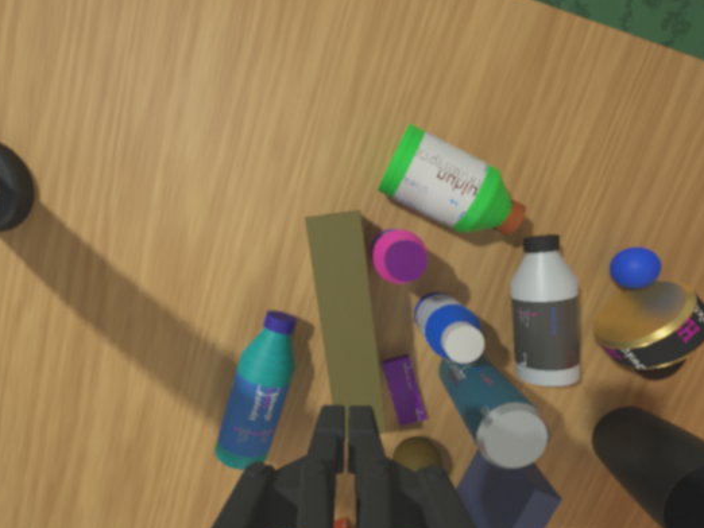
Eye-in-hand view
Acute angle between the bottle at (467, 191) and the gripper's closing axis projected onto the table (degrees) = 25
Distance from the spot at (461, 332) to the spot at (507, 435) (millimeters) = 80
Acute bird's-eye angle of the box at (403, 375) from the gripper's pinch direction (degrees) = 73
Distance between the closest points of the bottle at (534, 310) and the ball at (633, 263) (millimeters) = 44
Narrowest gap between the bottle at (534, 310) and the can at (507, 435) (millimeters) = 20
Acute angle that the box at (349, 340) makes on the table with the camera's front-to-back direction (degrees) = 9
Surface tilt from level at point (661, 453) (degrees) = 88
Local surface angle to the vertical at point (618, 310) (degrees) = 0
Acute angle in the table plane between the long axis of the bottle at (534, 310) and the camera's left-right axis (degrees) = 82
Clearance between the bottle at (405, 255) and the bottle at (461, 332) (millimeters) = 36
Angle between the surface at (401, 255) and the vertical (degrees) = 90
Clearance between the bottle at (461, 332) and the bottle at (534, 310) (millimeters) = 45
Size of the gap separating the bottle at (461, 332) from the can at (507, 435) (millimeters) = 18
